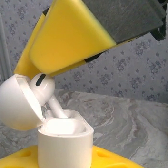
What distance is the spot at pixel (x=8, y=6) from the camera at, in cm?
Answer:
around 74.4 cm
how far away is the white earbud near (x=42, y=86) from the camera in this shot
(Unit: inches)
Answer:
around 3.7 in
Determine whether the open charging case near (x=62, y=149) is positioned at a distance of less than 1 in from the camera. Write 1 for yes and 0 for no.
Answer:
0
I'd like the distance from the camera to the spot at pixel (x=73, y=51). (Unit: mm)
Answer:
around 90 mm
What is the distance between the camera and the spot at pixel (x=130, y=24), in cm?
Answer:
around 9.4 cm
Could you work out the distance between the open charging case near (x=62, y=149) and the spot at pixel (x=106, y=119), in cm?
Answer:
around 52.2 cm
